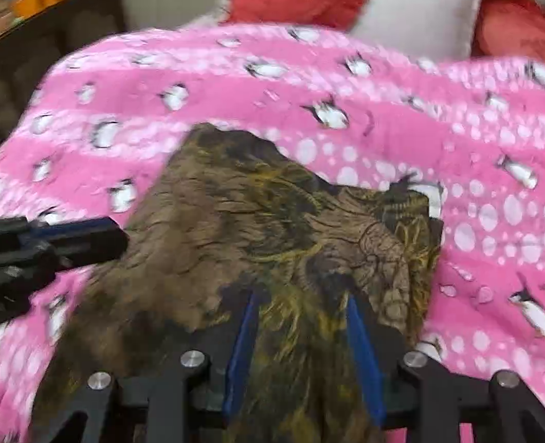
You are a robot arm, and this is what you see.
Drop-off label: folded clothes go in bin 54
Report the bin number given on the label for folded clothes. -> The label says folded clothes go in bin 54.
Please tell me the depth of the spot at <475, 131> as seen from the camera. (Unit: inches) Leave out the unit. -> 11.0
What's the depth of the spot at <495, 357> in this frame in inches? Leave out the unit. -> 6.6
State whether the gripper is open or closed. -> Open
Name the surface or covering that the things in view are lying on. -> A patterned fabric cover
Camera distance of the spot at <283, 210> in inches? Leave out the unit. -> 9.2
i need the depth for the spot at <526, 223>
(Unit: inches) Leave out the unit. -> 8.3
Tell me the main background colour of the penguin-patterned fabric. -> The penguin-patterned fabric is mainly pink.
